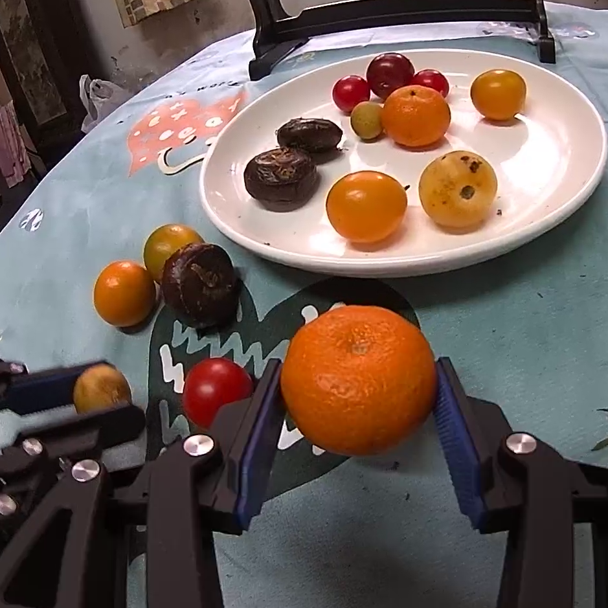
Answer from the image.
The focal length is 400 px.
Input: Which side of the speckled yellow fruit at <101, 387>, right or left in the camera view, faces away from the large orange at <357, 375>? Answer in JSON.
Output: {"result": "left"}
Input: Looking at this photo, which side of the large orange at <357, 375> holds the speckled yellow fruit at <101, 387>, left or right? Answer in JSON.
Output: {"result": "left"}
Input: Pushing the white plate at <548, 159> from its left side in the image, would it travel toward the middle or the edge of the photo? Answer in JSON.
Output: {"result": "the edge"}
